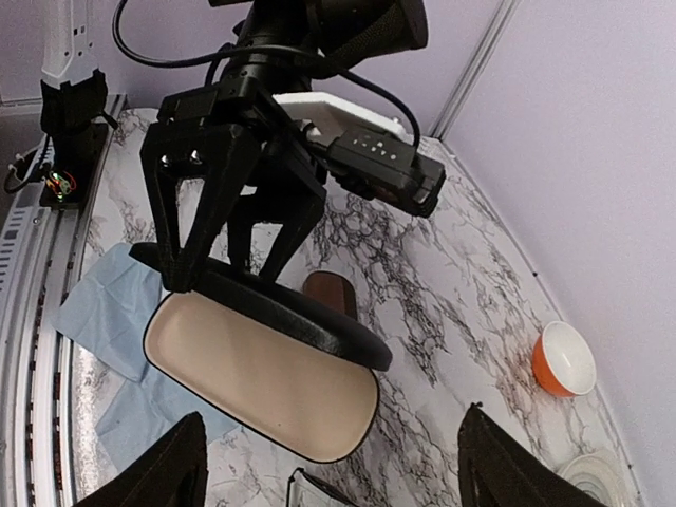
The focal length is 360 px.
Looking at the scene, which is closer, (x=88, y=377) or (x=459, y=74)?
(x=88, y=377)

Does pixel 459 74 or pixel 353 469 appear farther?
pixel 459 74

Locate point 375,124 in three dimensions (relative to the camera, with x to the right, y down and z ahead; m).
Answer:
(0.021, -0.058, 0.160)

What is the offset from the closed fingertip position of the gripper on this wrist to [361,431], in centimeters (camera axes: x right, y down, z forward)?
(1.4, 3.5, 6.7)

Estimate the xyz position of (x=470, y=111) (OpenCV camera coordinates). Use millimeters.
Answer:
(336, -333, 784)

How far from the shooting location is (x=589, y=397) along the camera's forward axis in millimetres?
450

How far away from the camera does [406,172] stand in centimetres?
15.0

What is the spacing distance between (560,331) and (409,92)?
1.983 feet

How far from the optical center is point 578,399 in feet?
1.44

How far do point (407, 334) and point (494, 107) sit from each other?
575 millimetres

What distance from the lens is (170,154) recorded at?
0.529 ft

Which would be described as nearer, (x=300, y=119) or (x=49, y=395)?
(x=300, y=119)

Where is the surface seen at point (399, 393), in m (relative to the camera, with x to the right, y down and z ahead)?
(0.077, 0.157, 0.377)

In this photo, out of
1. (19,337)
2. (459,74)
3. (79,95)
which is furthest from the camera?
(459,74)

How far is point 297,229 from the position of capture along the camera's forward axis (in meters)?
0.22

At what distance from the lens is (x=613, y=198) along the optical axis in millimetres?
482

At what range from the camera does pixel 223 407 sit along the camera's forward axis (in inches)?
7.13

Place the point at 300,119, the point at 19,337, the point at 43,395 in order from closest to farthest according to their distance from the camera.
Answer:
the point at 300,119 → the point at 43,395 → the point at 19,337

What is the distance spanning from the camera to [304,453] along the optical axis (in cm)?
16.0

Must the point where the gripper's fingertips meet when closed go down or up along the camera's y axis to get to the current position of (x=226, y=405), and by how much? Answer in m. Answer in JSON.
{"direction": "down", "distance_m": 0.031}

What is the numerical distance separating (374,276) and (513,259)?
1.018 ft

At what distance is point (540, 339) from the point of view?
429 mm

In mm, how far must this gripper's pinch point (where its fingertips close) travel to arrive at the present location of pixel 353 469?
265

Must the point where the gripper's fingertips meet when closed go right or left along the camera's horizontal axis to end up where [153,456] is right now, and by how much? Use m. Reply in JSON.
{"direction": "left", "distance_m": 0.041}

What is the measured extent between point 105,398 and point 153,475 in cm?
28.7

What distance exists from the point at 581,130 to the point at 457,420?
21.19 inches

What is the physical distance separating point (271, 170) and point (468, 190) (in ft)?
2.04
